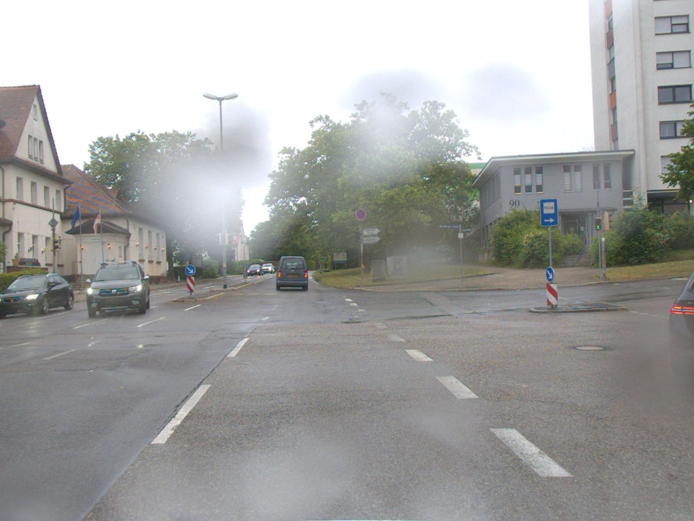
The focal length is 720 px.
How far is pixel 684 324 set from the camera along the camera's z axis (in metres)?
8.30

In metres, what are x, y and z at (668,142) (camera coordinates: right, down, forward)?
(25.31, -8.85, 56.76)

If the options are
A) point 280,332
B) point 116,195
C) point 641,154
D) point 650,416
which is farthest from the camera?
point 116,195

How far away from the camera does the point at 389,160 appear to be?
159ft

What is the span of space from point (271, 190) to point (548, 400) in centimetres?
5506

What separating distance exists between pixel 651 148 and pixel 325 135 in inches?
1055

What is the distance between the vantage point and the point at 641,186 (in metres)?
56.7

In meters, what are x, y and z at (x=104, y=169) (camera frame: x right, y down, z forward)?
(-22.81, -8.14, 66.85)

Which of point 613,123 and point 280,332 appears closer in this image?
point 280,332

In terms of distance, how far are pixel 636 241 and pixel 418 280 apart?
13075mm

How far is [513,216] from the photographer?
176 feet

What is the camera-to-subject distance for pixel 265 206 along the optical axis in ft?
212

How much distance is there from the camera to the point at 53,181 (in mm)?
51480

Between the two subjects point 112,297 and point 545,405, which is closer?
point 545,405

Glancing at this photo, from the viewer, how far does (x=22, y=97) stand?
1968 inches

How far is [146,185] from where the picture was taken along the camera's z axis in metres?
67.7

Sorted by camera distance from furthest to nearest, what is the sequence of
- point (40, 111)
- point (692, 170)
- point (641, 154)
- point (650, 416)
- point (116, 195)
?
1. point (116, 195)
2. point (641, 154)
3. point (40, 111)
4. point (692, 170)
5. point (650, 416)

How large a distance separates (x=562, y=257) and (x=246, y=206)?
36.0 m

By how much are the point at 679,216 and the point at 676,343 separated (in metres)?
48.9

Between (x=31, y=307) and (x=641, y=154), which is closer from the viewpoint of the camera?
(x=31, y=307)

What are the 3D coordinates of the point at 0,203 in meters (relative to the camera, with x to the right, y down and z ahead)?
(-22.17, -3.50, 45.45)

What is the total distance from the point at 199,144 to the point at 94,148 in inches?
411

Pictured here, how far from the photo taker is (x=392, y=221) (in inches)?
1919
